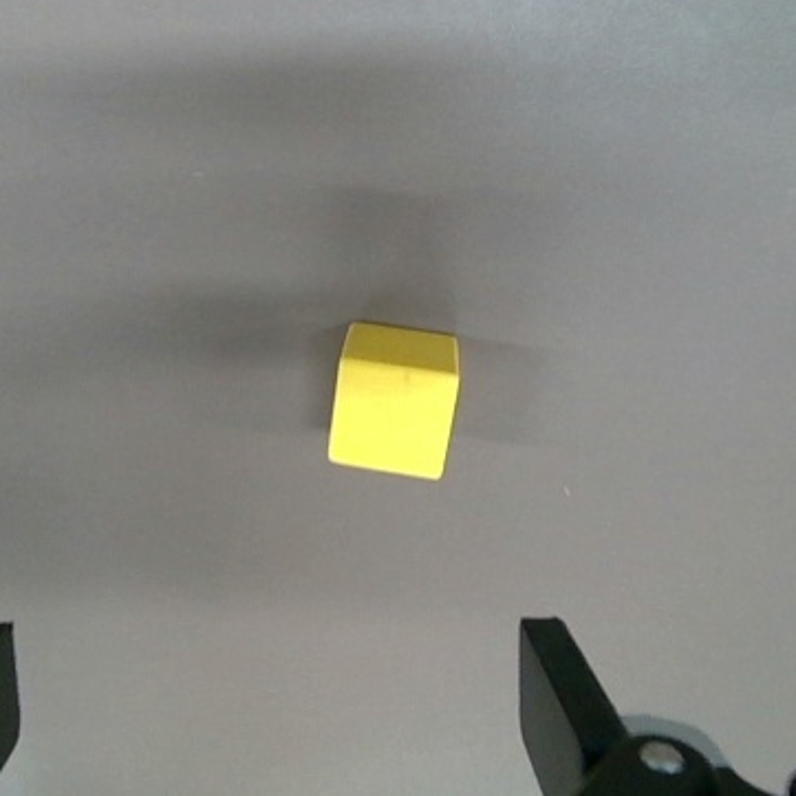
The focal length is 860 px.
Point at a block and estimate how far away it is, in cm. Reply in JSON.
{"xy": [398, 404], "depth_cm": 35.8}
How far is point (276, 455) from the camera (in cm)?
42.9
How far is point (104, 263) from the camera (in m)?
0.41
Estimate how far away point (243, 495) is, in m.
0.44
